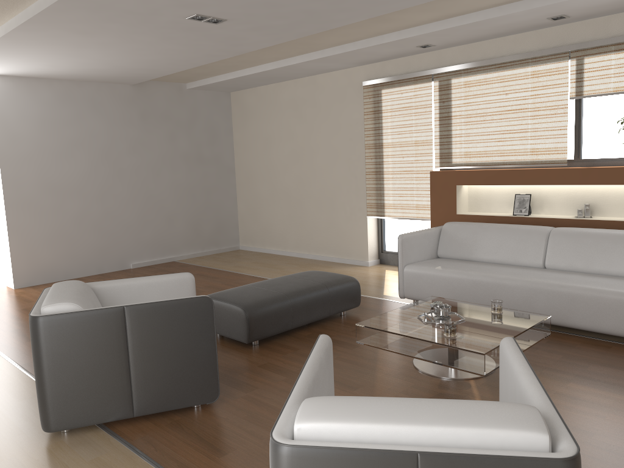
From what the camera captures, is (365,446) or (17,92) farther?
(17,92)

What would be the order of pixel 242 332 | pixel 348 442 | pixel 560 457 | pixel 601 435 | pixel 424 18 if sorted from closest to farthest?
pixel 560 457 → pixel 348 442 → pixel 601 435 → pixel 242 332 → pixel 424 18

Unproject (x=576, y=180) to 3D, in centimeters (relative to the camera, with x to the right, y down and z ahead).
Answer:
(242, -49, 496)

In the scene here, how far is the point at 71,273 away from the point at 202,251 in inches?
78.0

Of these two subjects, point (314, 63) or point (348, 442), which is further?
point (314, 63)

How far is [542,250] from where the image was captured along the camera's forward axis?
4.65m

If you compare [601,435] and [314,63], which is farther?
[314,63]

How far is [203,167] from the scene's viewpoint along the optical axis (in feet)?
27.1

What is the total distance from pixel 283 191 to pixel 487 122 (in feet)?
10.8

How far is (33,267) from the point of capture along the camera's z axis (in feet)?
21.7

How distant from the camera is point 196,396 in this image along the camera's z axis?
9.75 feet

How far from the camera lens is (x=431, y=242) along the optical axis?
530cm

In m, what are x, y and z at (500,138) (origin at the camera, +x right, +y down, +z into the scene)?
(1.92, -0.97, 5.50)

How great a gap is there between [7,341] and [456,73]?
4.98 meters

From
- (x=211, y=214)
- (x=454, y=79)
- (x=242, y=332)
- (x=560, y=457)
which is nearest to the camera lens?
(x=560, y=457)

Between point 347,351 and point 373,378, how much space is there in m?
0.52

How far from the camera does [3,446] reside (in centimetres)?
272

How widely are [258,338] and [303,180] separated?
12.9ft

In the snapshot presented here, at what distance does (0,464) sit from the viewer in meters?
2.56

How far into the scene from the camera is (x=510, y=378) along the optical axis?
186 centimetres

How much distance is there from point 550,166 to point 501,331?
8.43 ft

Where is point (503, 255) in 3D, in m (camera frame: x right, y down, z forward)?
(1.72, 0.20, 4.88)

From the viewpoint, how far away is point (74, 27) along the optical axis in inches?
171
